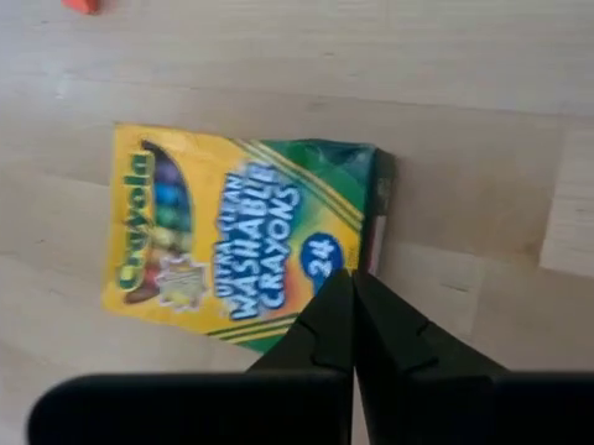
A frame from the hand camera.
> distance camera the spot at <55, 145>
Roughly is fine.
19 centimetres.
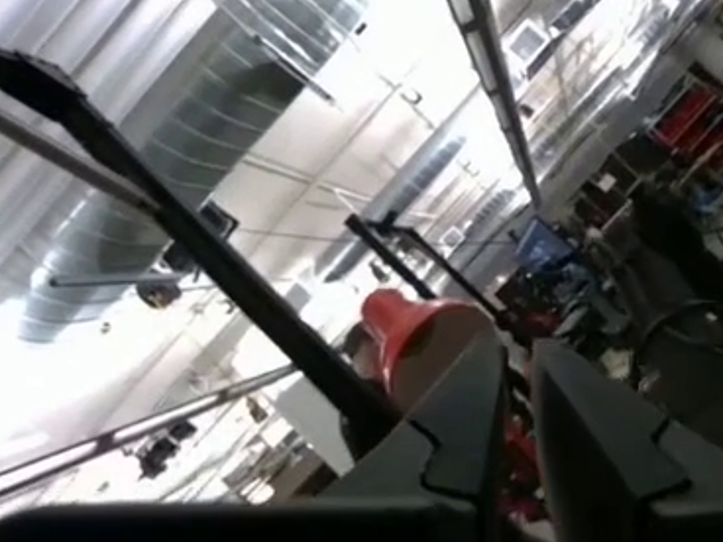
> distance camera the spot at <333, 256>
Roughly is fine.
517 centimetres.
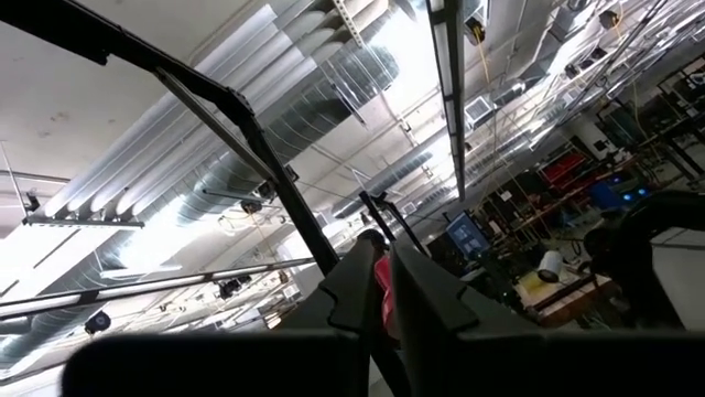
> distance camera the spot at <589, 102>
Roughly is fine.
476 centimetres.
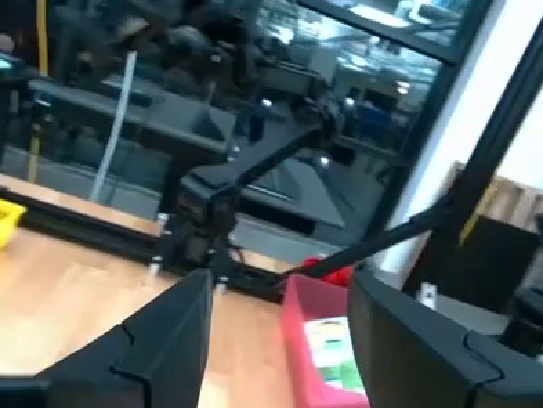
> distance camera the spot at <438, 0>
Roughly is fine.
349 centimetres.
